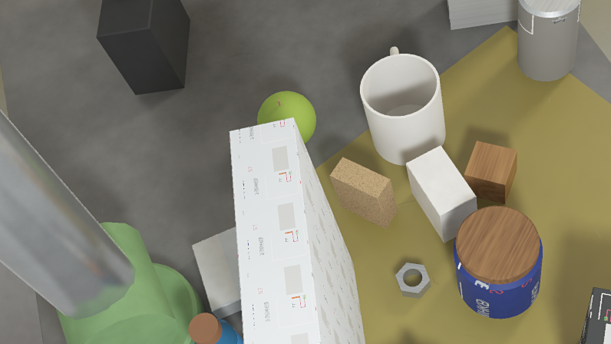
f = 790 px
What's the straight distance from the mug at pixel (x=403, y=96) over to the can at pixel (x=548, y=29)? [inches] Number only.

7.2

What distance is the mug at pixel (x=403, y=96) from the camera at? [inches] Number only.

37.3

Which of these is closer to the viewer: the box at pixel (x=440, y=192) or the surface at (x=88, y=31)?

box at pixel (x=440, y=192)

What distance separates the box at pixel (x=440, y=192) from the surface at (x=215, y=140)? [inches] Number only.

12.6

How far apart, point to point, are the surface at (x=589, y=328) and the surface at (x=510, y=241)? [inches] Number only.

4.6

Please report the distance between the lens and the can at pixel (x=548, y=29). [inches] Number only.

33.8

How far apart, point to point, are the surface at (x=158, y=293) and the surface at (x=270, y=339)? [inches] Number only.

10.6

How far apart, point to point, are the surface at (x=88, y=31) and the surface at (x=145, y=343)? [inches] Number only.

21.7

